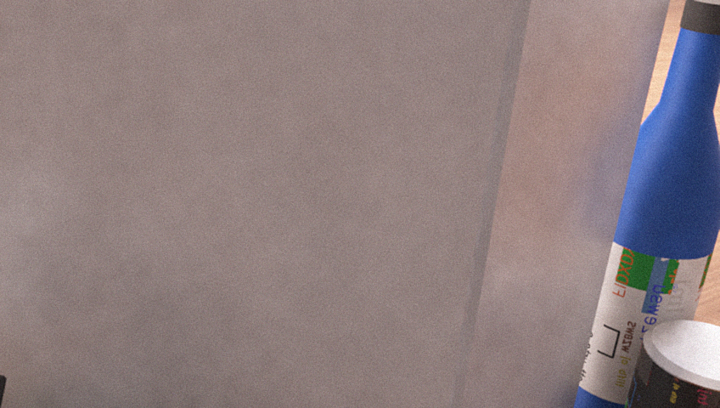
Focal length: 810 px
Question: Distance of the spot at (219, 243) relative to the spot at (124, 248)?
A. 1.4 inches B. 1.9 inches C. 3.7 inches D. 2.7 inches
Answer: D

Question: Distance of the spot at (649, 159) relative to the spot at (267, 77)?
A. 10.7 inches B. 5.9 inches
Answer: A

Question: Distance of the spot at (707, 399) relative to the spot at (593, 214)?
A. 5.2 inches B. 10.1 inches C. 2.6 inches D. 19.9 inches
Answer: A

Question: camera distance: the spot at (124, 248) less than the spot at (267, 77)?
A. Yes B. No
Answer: B

